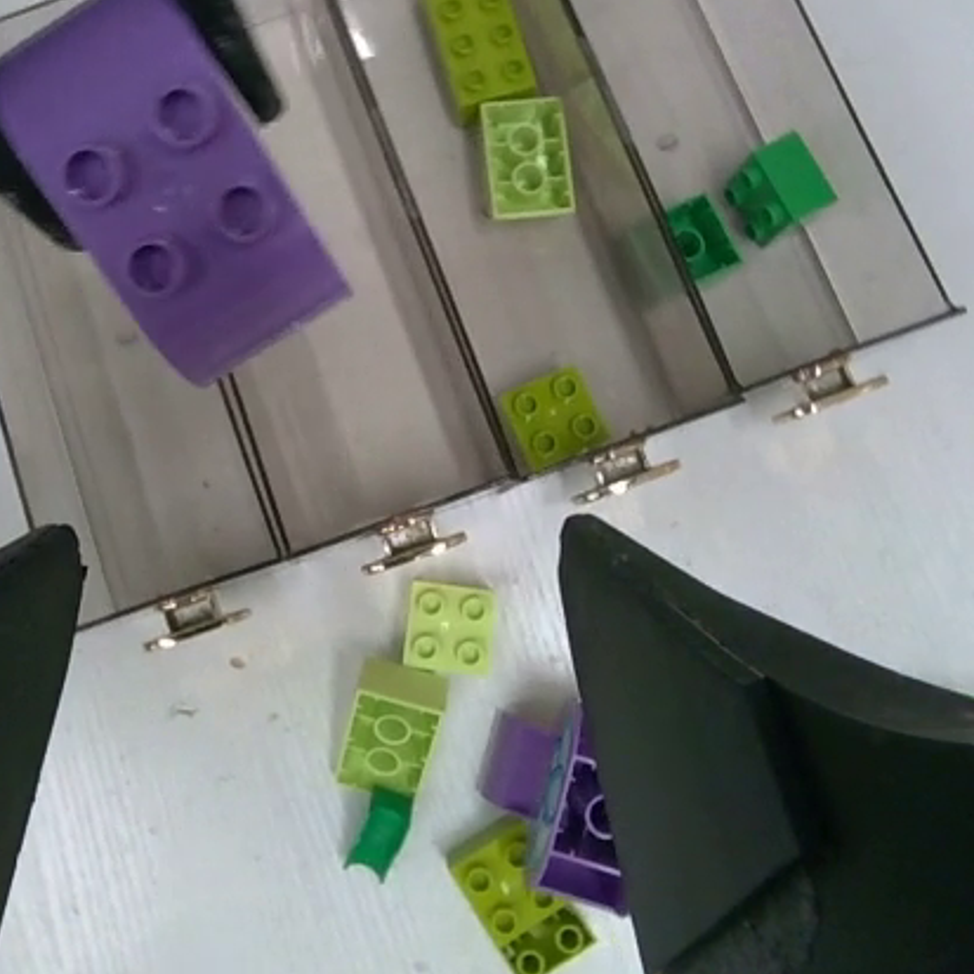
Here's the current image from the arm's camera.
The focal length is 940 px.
- Going to the yellow-green two-by-two studded brick @ (402, 703) after the purple lego @ (119, 114), would the gripper head left or right?
= right
- With the camera turned upside down around its lens axis, which side of the purple lego @ (119, 114) would the yellow-green lego @ (470, 15) be on, right or left?
= left
- If they were matching objects, which would take up more pixels in this wrist-camera shot, the yellow-green lego @ (470, 15) or the purple lego @ (119, 114)?
= the purple lego
- If something moved straight from the lens to each object at the same pace, which trip, to the yellow-green lego @ (470, 15) or the purple lego @ (119, 114), would be slower?
= the yellow-green lego
